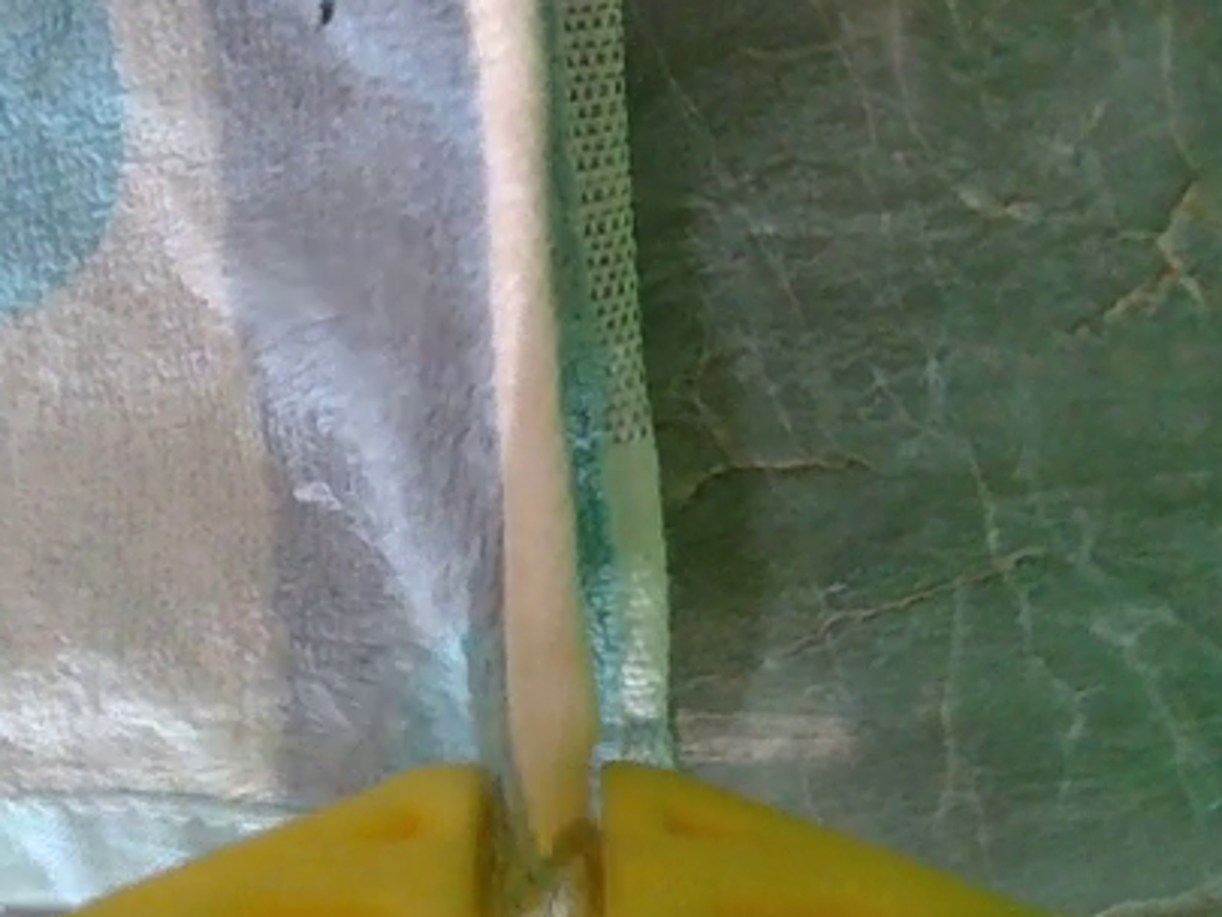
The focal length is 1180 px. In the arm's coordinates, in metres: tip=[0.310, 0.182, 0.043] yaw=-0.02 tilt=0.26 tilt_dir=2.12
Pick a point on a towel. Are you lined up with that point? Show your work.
Towel: pixel (110, 444)
Where the gripper would land: (545, 816)
Offset right in the picture ≈ -0.045 m
Offset up in the picture ≈ 0.023 m
Picture right, in the arm's axes = (cos(yaw), sin(yaw)) = (cos(-0.02), sin(-0.02)) = (1.000, -0.020)
Picture up, in the arm's axes = (-sin(yaw), cos(yaw)) = (0.020, 1.000)
Move = offset right · picture right + offset up · picture up = -0.045 · (1.000, -0.020) + 0.023 · (0.020, 1.000) = (-0.045, 0.024) m
Goal = tip + move = (0.310, 0.182) + (-0.045, 0.024) = (0.265, 0.206) m
Length of the move = √((-0.045)² + 0.024²) = 0.051 m
Lined up (within 0.02 m)? 0.051 ≥ 0.02, so no
